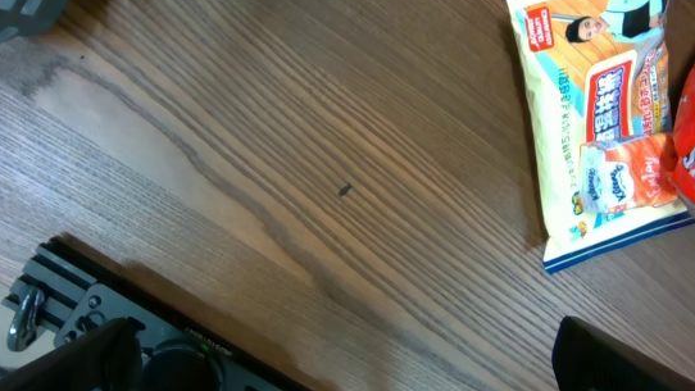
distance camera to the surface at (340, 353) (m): 0.373
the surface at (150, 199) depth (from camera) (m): 0.331
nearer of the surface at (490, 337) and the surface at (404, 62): surface at (404, 62)
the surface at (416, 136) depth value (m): 0.339
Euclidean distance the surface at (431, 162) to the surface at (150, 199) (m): 0.229
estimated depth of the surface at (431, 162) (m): 0.345
